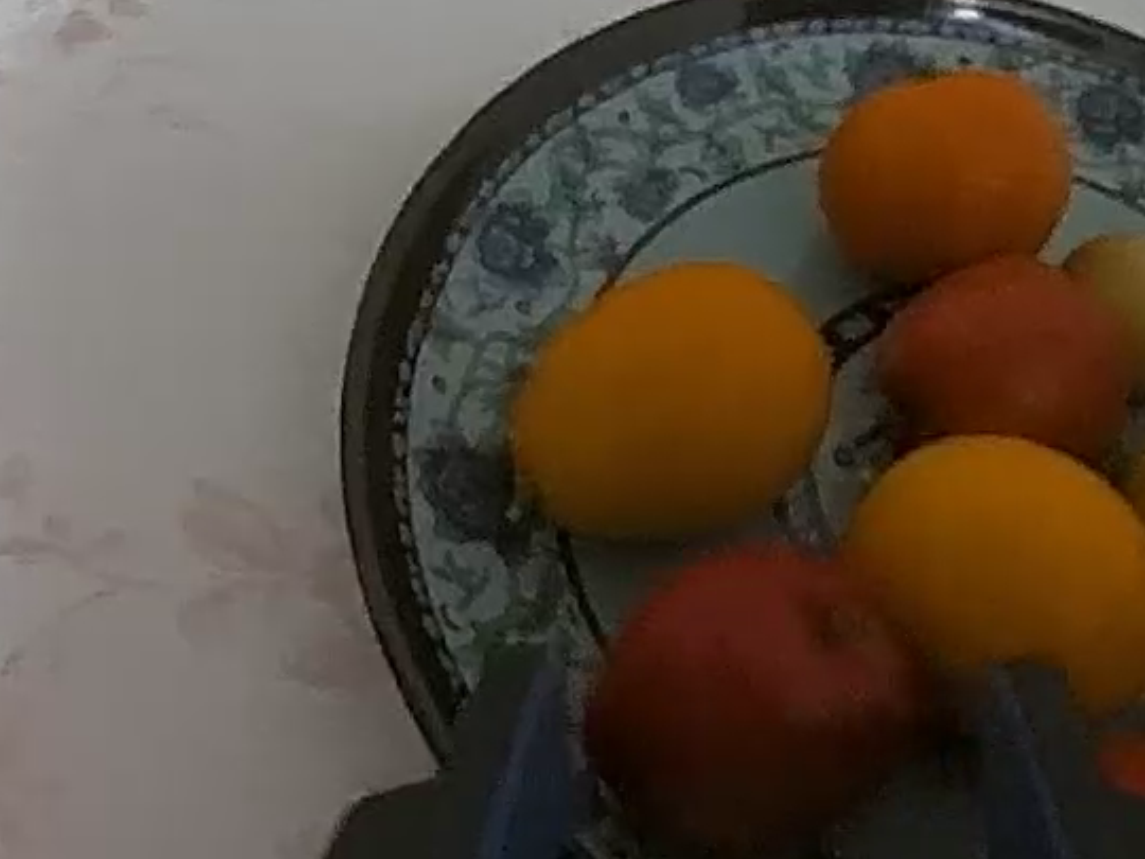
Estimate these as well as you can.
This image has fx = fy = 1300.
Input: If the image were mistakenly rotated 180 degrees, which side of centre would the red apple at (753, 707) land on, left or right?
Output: Left.
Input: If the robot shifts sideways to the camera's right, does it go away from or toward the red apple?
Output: Toward.
